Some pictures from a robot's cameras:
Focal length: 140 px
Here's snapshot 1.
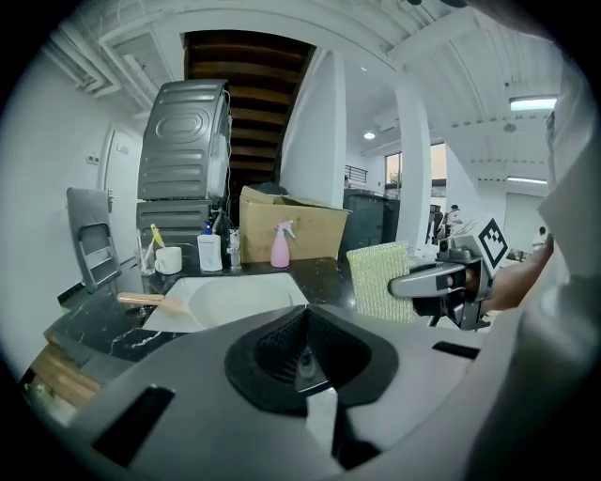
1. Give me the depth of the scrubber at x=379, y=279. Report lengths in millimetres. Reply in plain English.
In this image, the depth of the scrubber at x=379, y=279 is roughly 181 mm.
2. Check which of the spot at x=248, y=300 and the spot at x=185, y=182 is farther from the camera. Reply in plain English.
When the spot at x=248, y=300 and the spot at x=185, y=182 are compared by camera distance, the farther is the spot at x=185, y=182.
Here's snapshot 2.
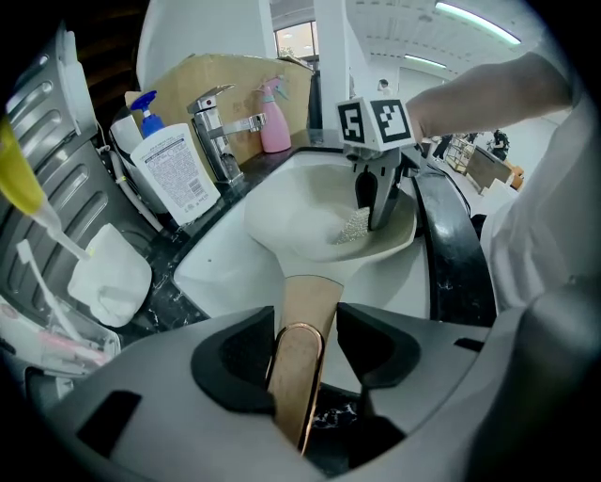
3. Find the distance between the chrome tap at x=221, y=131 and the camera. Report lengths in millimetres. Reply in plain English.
The image puts the chrome tap at x=221, y=131 at a depth of 179 mm.
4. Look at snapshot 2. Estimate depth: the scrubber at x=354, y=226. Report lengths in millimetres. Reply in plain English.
By my estimate, the scrubber at x=354, y=226 is 216 mm from the camera.
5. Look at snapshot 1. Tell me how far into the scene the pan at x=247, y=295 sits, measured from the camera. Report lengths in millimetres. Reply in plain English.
From the lens, the pan at x=247, y=295 is about 427 mm away.
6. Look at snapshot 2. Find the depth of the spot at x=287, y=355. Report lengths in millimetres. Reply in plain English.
The spot at x=287, y=355 appears at a camera distance of 74 mm.
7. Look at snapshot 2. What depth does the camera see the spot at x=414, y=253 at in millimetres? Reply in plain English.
In camera coordinates, the spot at x=414, y=253 has a depth of 142 mm.
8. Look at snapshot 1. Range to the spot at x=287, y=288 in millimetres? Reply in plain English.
Along the camera's viewing axis, the spot at x=287, y=288 is 473 mm out.
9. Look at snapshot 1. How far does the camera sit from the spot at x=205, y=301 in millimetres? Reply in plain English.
Looking through the camera, the spot at x=205, y=301 is about 365 mm away.
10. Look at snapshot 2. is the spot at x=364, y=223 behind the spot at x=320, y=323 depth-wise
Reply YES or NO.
YES.
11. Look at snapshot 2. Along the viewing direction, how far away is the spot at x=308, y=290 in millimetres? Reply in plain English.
Looking through the camera, the spot at x=308, y=290 is about 115 mm away.
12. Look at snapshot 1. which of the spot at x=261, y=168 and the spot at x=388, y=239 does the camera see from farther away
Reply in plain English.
Looking at the spot at x=261, y=168 and the spot at x=388, y=239, the one further back is the spot at x=261, y=168.
